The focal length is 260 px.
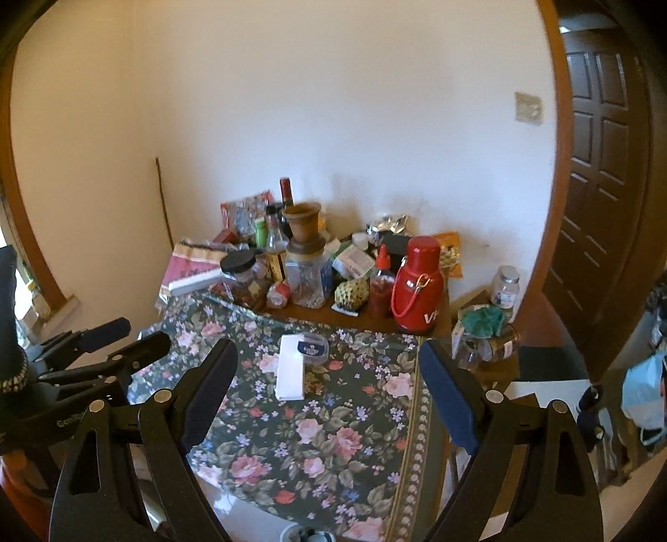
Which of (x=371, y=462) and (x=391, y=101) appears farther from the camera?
(x=391, y=101)

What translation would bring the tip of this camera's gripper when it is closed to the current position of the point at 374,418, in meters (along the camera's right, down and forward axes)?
(0.079, 0.200, 0.243)

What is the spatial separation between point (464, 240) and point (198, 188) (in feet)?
3.304

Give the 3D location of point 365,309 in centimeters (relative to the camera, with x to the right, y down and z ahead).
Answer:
(9.4, 8.1, 60.6)

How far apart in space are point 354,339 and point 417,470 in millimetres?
293

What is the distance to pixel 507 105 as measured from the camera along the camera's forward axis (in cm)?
43.6

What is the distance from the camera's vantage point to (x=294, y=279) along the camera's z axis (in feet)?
2.015

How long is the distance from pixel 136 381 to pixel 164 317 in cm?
20.8

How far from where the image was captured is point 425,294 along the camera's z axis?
44.9 centimetres

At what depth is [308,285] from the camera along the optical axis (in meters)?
0.614

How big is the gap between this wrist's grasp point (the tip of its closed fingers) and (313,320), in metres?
0.474

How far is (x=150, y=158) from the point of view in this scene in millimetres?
882

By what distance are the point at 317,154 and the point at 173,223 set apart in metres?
0.808

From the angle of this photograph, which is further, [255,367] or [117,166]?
[117,166]

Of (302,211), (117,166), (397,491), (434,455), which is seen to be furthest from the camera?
(117,166)

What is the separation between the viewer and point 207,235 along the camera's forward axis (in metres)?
1.041

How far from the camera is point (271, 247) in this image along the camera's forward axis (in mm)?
662

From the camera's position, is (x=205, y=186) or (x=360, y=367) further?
(x=205, y=186)

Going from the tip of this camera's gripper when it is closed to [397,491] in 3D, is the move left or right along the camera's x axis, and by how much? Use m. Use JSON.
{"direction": "right", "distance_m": 0.100}

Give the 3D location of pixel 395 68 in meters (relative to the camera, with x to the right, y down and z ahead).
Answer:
(0.183, -0.545, 0.496)

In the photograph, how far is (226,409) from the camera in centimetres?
41.0

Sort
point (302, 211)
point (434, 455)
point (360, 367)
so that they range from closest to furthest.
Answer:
1. point (434, 455)
2. point (360, 367)
3. point (302, 211)

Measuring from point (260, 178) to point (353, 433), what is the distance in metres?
0.793

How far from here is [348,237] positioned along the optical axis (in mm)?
778

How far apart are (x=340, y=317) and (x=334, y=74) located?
65.8cm

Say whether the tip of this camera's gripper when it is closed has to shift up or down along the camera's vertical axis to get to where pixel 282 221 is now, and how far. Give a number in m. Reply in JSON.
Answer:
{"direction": "up", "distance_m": 0.177}

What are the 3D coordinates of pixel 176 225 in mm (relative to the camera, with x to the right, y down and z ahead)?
(-719, -240, 1074)
